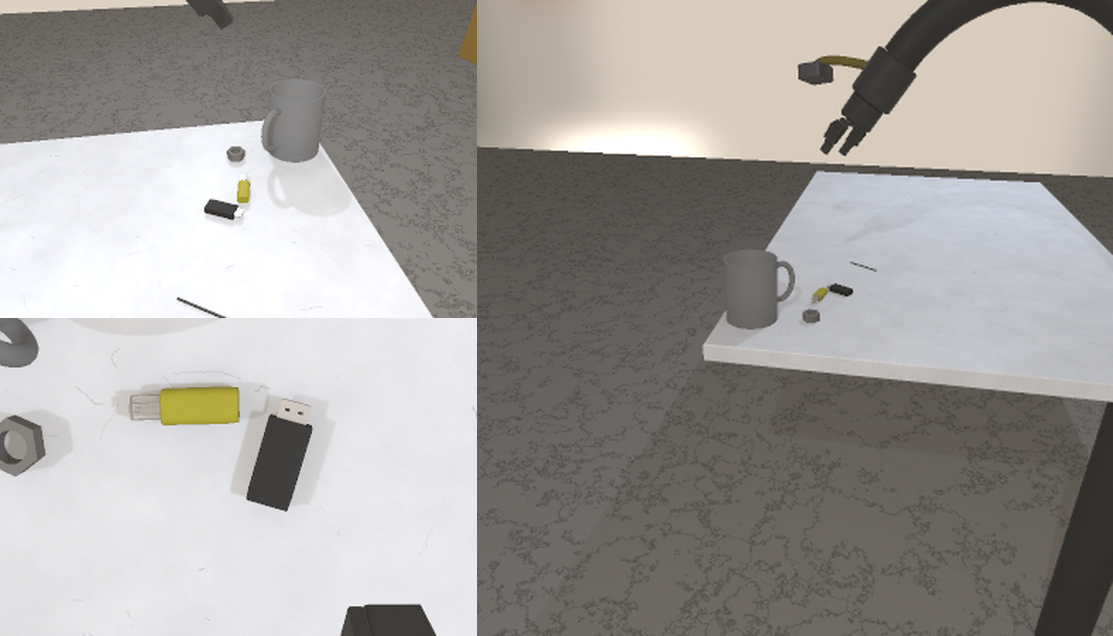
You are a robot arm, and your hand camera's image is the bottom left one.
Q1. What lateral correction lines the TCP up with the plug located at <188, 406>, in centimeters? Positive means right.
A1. 3.0

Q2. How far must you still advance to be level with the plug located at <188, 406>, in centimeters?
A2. 21.2

